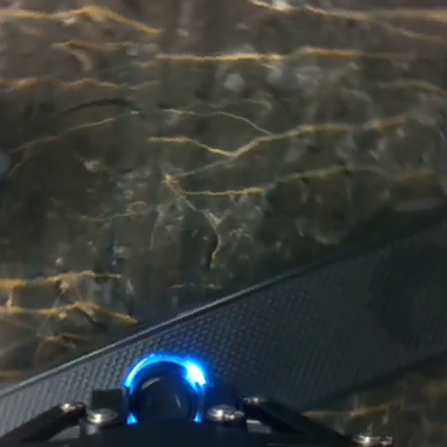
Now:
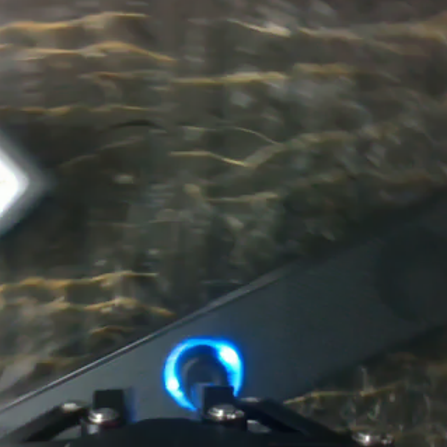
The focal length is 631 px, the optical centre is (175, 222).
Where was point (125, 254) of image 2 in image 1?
[86, 252]
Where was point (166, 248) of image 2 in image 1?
[133, 246]
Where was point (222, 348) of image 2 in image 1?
[188, 366]
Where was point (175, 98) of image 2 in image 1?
[154, 76]
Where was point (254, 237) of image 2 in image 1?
[235, 237]
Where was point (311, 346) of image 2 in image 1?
[299, 368]
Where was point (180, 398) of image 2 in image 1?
hidden
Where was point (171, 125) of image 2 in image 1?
[148, 106]
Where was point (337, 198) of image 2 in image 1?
[333, 198]
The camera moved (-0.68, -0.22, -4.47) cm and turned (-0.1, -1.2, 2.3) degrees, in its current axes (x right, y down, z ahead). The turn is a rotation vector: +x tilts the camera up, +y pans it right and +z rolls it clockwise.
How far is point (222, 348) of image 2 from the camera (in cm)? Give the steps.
In image 1: (188, 366)
Lens distortion: small
Corrected for the turn = (188, 366) rotated by (0.1, 1.2, -2.3) degrees = (207, 364)
Parallax in y = 364 - 348 = 16 px
Pixels from centre = 364 - 222 = 142 px
Depth = (focal length * move down - pixels from centre * move ahead) / parallax = (631 * (-0.22) - 142 * (-4.47)) / 16 = (-138.82 - (-634.74)) / 16 = 495.92 / 16 = 31.0 cm
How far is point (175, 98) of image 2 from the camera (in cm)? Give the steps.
In image 1: (154, 76)
Lens distortion: small
Corrected for the turn = (154, 76) rotated by (0.1, 1.2, -2.3) degrees = (161, 76)
Parallax in y = 76 - 98 = -22 px
Pixels from centre = 76 - 222 = -146 px
Depth = (focal length * move down - pixels from centre * move ahead) / parallax = (631 * (-0.22) - (-146) * (-4.47)) / (-22) = (-138.82 - 652.62) / (-22) = -791.44 / (-22) = 36.0 cm
